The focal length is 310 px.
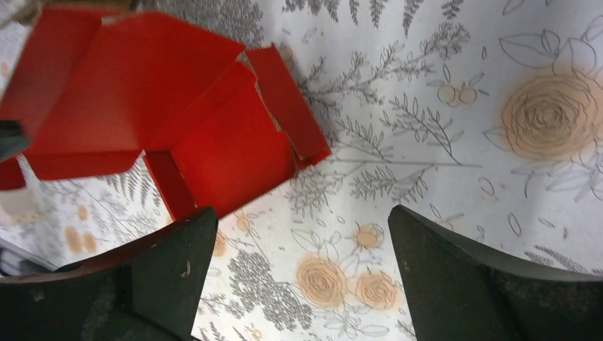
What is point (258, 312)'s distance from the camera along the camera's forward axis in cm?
26.5

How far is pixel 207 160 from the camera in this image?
0.834 feet

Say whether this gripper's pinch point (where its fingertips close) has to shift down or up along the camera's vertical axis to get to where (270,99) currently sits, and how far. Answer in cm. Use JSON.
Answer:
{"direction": "up", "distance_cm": 6.1}

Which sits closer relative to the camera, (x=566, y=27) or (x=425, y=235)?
(x=425, y=235)

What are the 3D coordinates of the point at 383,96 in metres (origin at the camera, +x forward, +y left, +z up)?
(0.182, -0.047, 0.046)

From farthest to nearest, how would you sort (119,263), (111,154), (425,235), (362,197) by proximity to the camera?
1. (111,154)
2. (362,197)
3. (425,235)
4. (119,263)

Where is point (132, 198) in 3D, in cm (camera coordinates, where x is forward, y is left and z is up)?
(31.9, 17.9, -2.6)

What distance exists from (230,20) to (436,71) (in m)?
0.147

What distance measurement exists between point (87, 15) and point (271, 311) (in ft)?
0.763

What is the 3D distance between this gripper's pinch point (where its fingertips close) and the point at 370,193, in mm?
65

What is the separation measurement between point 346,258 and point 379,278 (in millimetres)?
25

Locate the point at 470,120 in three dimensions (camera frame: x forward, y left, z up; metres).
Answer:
(0.163, -0.089, 0.029)

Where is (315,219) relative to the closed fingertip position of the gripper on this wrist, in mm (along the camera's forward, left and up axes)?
(71, -9, -14)

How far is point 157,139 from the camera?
0.802 ft

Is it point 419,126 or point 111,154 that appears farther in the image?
point 111,154

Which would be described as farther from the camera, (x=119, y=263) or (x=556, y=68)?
(x=556, y=68)

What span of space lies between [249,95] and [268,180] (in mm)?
63

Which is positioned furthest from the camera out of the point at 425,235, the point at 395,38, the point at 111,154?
the point at 111,154

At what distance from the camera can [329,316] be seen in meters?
0.231

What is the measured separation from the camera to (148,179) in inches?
11.82

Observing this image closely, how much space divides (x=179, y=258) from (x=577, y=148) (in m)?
0.182

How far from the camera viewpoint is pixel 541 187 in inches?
6.07

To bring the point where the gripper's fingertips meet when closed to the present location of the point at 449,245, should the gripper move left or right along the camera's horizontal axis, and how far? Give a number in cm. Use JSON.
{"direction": "right", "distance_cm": 4.4}

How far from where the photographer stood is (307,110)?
0.189 metres

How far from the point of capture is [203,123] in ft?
0.815

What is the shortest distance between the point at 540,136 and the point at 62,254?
1.781 feet

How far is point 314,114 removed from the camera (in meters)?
0.205
